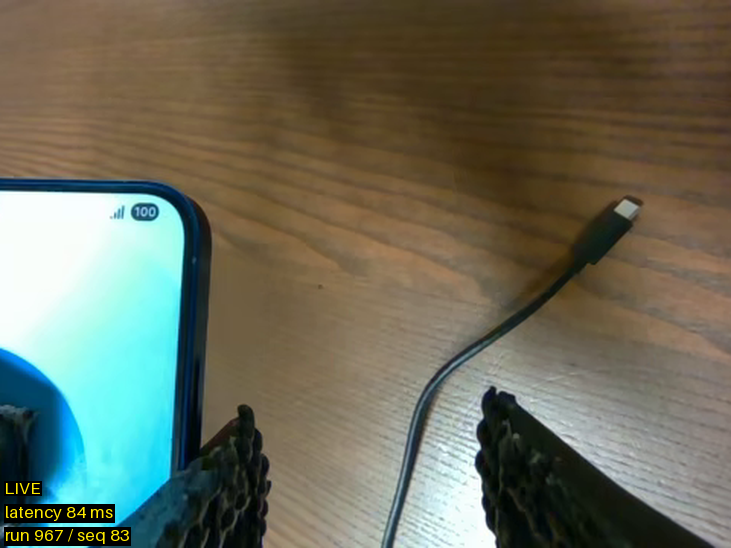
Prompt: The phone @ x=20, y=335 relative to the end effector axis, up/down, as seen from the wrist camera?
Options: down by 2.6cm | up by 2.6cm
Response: up by 2.6cm

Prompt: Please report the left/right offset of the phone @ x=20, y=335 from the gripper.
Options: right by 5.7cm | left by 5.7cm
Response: left by 5.7cm

